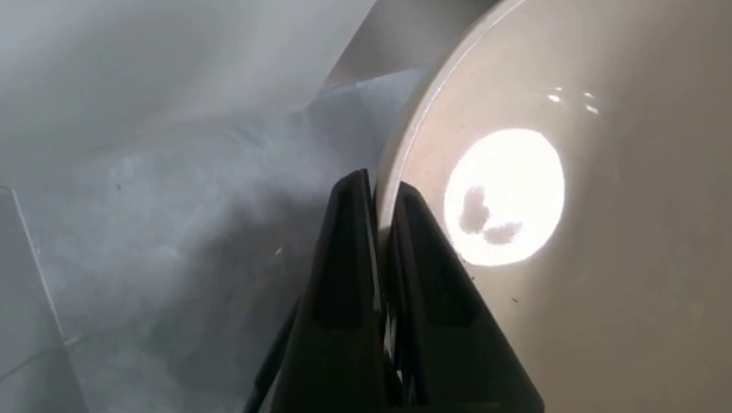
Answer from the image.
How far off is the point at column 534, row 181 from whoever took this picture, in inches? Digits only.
6.9
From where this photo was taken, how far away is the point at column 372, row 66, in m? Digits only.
0.690
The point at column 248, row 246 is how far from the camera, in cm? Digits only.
73.2
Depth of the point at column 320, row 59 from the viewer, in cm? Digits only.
43.9
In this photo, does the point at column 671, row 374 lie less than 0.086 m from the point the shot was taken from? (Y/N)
N
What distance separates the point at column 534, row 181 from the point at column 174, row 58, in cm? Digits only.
25.6
